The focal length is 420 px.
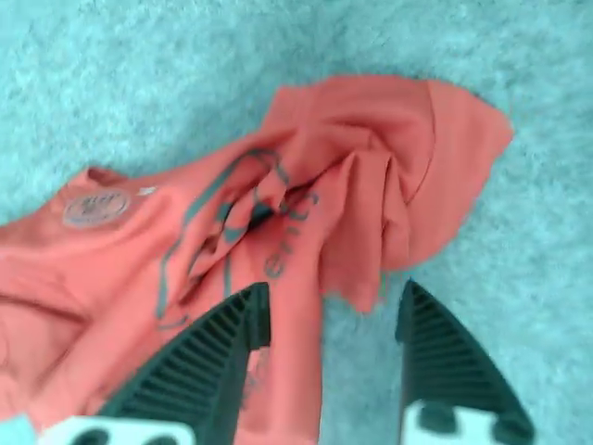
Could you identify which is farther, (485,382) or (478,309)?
(478,309)

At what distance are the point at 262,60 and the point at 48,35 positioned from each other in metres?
0.120

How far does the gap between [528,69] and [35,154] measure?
0.273 metres

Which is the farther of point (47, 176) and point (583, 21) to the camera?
point (47, 176)

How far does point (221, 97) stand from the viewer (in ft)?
0.752

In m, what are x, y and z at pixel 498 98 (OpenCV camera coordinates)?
(0.106, -0.065, 0.220)

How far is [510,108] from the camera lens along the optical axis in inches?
8.66

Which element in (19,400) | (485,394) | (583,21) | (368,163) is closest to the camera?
(485,394)

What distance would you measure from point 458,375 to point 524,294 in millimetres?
172

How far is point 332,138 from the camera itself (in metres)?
0.191

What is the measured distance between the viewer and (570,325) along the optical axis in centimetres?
23.4

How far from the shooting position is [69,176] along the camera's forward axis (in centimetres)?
24.1

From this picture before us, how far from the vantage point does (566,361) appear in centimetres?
23.7

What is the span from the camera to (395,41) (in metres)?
0.219

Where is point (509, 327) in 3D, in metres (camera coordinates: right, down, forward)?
(0.120, 0.059, 0.236)

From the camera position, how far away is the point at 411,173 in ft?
0.679

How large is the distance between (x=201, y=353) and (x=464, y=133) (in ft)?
0.560

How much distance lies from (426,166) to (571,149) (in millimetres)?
82

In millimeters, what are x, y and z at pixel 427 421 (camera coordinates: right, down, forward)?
(23, 35, 74)

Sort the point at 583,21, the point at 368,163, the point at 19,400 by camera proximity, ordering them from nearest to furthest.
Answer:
1. the point at 368,163
2. the point at 583,21
3. the point at 19,400

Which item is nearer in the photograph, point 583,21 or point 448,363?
point 448,363

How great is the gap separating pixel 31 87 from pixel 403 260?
22.7 centimetres

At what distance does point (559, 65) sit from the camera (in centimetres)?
21.5
